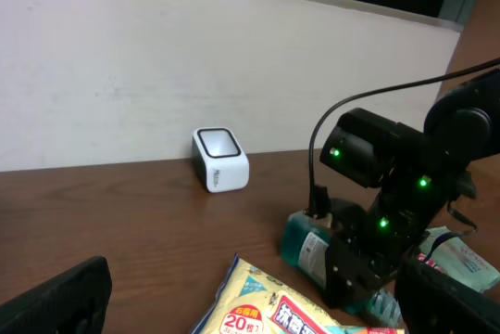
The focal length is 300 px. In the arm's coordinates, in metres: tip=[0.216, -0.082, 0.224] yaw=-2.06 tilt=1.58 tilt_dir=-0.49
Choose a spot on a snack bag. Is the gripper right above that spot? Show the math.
Snack bag: pixel (258, 307)
Going straight down, the gripper lands: below the picture
Offset right in the picture ≈ 0.033 m
Offset up in the picture ≈ 0.133 m
Picture right, in the arm's axes = (cos(yaw), sin(yaw)) = (cos(-2.06), sin(-2.06)) = (-0.470, -0.883)
Picture up, in the arm's axes = (-sin(yaw), cos(yaw)) = (0.883, -0.470)
Move = offset right * picture right + offset up * picture up = 0.033 * (-0.470, -0.883) + 0.133 * (0.883, -0.470) = (0.102, -0.092) m
New position = tip + move = (0.216, -0.082) + (0.102, -0.092) = (0.318, -0.174) m
Distance to move = sqrt(0.102^2 + (-0.092)^2) = 0.137 m
Lined up (within 0.02 m)? 0.137 >= 0.02, so no
